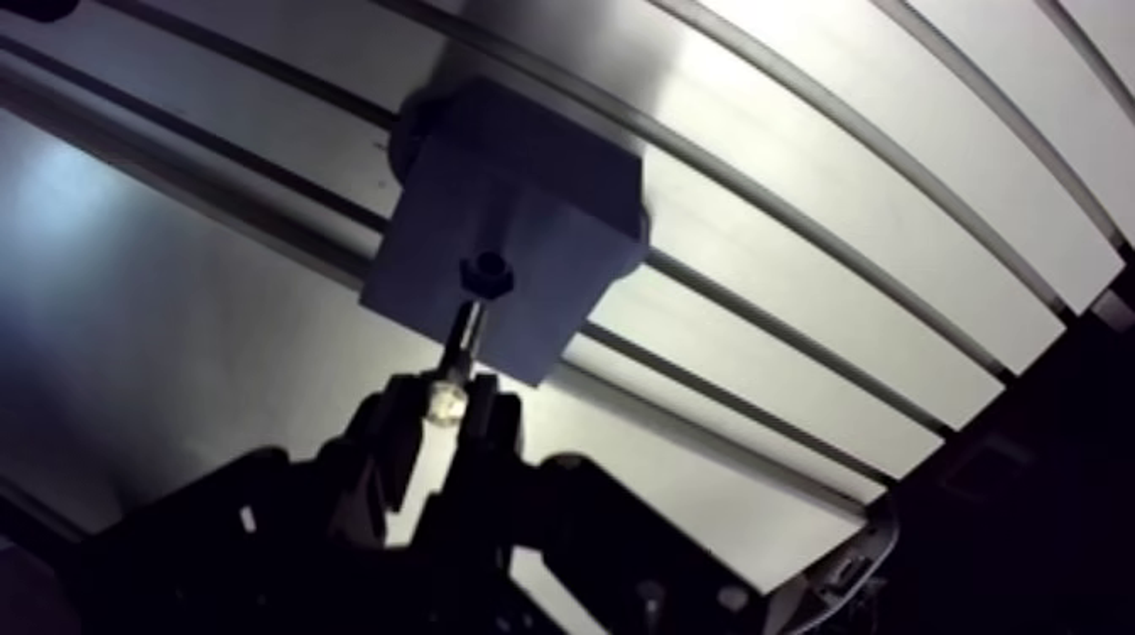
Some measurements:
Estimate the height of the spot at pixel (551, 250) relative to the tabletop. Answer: It's 6.6 centimetres up.
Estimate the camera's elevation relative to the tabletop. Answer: It's 24.5 centimetres up.
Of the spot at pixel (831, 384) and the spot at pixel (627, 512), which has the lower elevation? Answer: It's the spot at pixel (831, 384).
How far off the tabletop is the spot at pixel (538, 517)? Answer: It's 16.7 centimetres up.
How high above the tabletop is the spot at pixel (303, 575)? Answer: Its height is 20.1 centimetres.
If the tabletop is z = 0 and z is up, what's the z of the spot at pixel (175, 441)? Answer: Its height is 0.0 centimetres.
